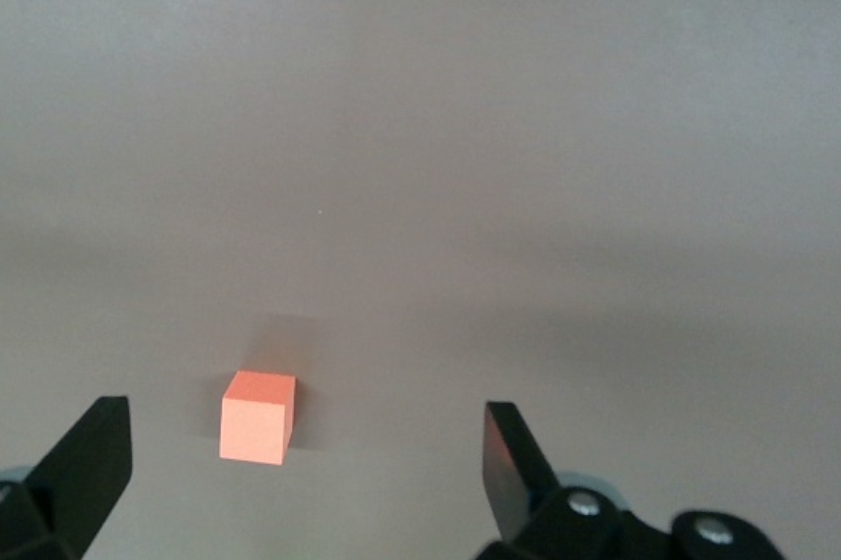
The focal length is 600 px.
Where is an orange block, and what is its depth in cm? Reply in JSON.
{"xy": [257, 408], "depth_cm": 56.6}
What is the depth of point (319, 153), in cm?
57.6
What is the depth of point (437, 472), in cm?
63.0
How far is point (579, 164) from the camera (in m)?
0.563
